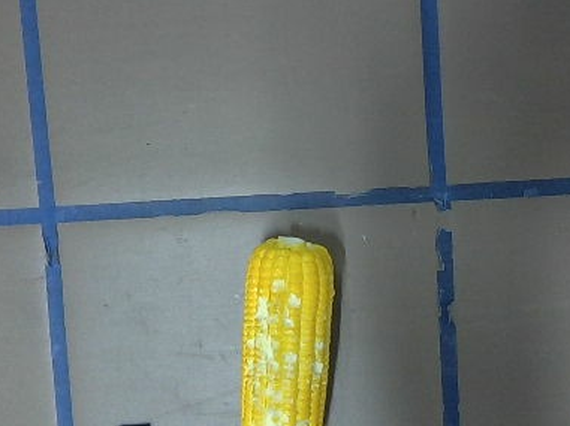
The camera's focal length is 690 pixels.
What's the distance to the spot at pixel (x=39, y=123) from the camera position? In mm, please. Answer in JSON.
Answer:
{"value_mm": 428}
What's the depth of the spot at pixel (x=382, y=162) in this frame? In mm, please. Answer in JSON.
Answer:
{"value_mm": 411}
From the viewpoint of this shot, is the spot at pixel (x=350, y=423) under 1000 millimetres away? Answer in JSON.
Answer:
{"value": true}
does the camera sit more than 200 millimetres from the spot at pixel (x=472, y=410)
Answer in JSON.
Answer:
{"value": true}
